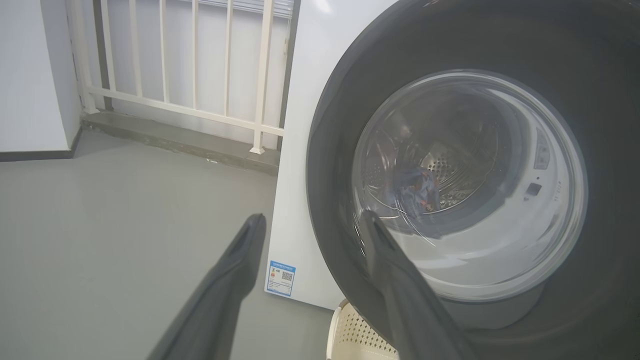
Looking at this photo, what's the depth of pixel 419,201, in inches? ~21.7 in
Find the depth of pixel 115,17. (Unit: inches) ~44.0 in
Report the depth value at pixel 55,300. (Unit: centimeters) ~52.1 cm
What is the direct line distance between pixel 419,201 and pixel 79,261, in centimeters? ~89.6 cm
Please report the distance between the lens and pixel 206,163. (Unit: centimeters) ~126.8 cm
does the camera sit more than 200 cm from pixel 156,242 no
